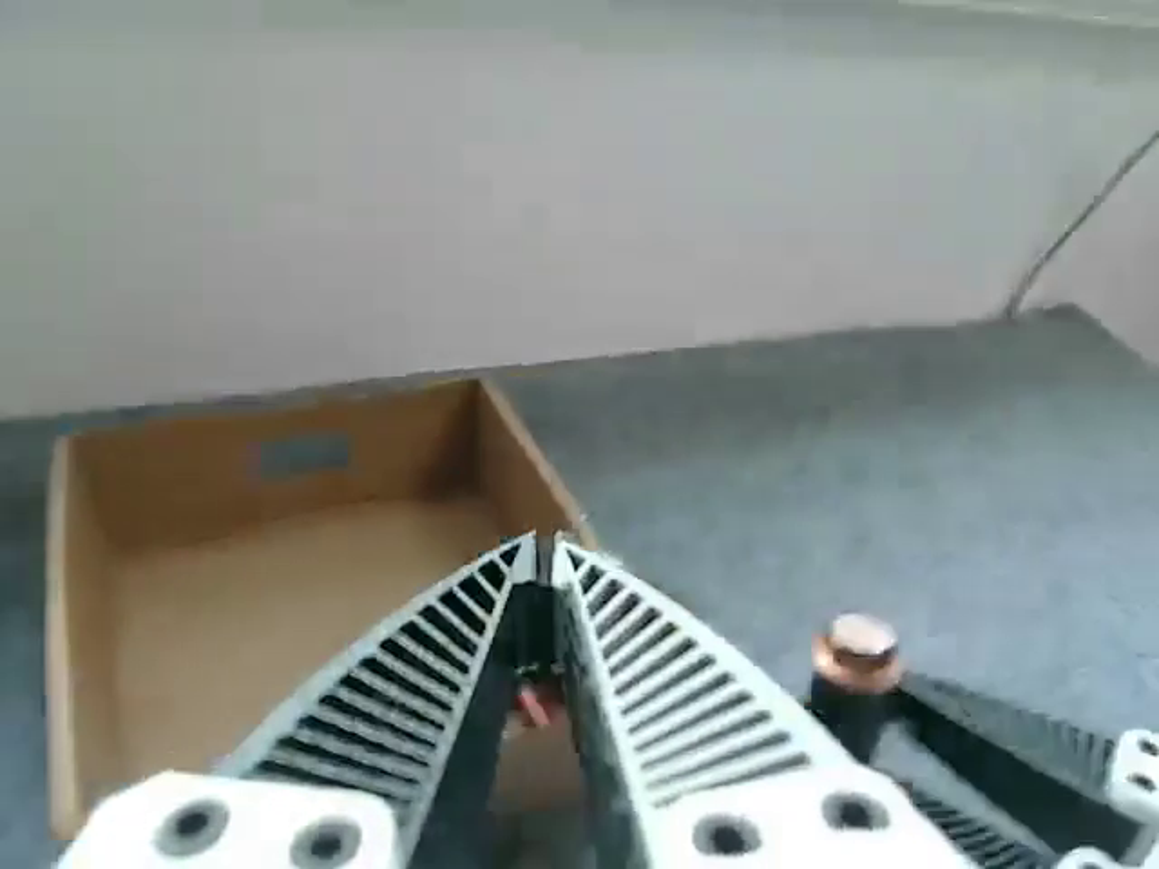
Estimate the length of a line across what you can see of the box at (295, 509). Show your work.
Actual span ≈ 19.6 cm
Endpoints: (48, 655), (498, 391)
Apparent span = sqrt((498 - 48)^2 + (655 - 391)^2) = 522 px
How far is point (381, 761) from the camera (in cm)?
8.4
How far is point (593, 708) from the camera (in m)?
0.097
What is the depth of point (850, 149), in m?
0.513
